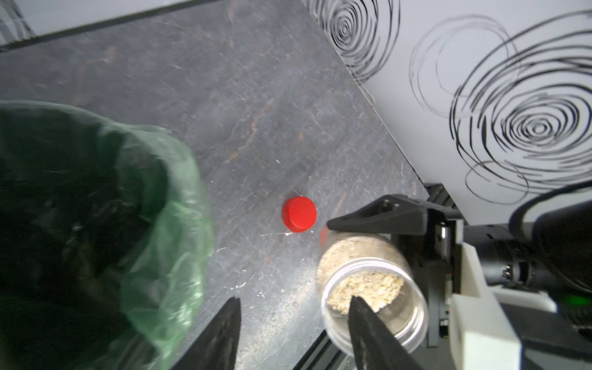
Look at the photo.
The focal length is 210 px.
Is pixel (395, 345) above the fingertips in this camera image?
no
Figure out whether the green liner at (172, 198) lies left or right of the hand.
left
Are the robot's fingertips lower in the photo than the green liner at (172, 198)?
yes
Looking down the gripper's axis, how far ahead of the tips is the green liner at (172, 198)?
7.4 centimeters
